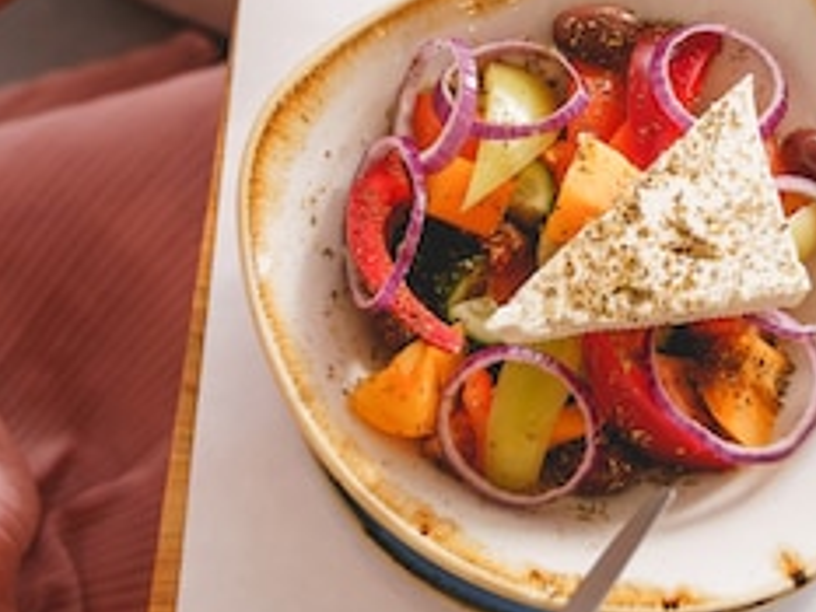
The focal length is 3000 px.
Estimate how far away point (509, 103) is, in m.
0.979
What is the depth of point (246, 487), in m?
0.965
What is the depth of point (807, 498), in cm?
91.8
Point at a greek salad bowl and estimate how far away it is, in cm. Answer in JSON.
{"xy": [562, 526], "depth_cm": 92.4}
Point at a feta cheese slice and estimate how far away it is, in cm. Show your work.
Pixel: (674, 243)
Edges: (492, 337), (772, 176)
Size in pixels = sqrt((772 - 492)**2 + (337 - 176)**2) = 323 px
Actual size ~ 10.0 cm
Depth = focal length * actual size / size in pixels = 3000 * 10.0 / 323 = 92.9 cm
